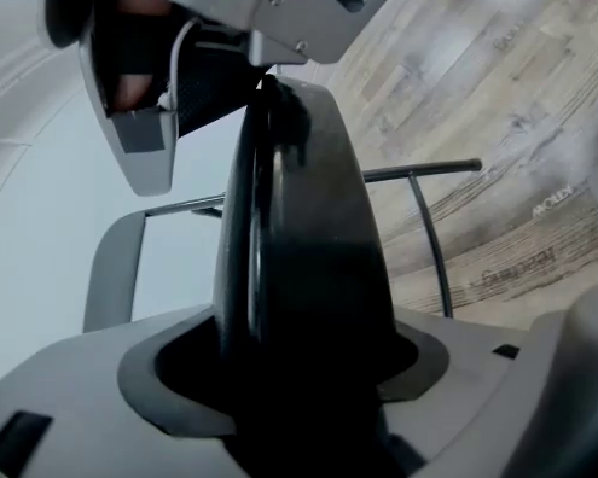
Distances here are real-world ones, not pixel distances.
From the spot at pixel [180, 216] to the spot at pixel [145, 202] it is 21 cm.
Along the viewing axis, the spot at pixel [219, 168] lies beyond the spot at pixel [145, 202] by 23 cm.
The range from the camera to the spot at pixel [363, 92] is 53 cm.
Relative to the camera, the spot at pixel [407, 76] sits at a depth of 36 cm.
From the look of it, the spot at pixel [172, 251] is 73 cm from the camera.
